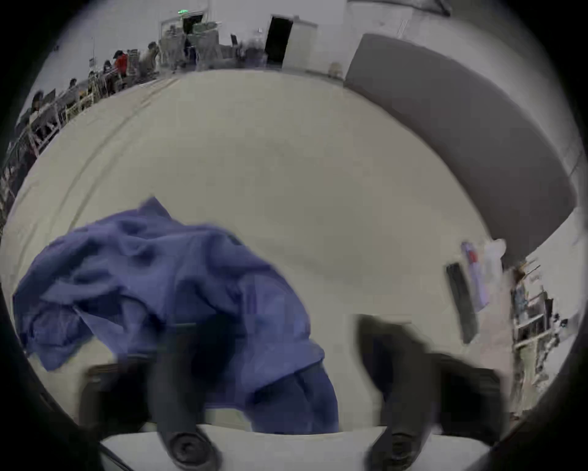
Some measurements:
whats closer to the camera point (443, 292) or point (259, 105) point (443, 292)
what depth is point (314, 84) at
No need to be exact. about 69 cm
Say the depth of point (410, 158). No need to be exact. about 42 cm
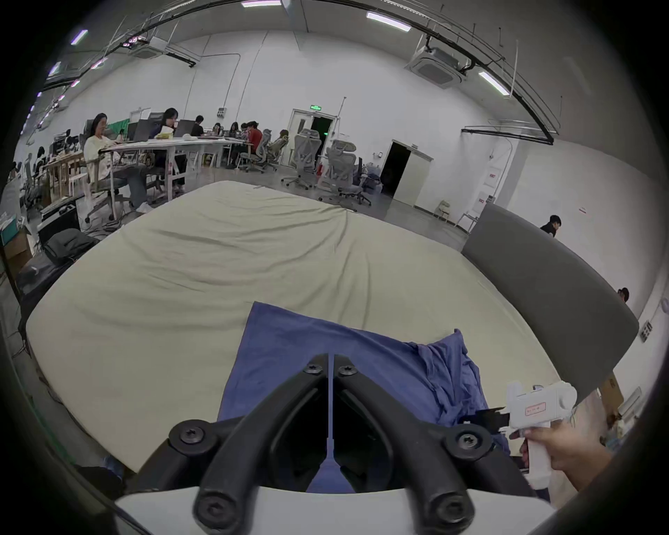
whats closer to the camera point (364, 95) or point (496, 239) point (496, 239)
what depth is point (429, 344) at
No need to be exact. about 44 cm
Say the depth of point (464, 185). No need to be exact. about 650 cm
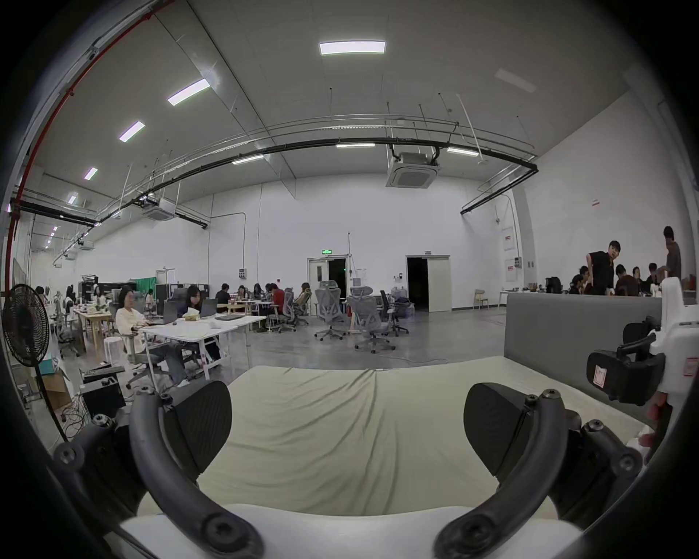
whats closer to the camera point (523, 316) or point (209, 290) point (523, 316)
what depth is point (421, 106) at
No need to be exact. about 362 cm
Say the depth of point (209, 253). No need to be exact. about 737 cm
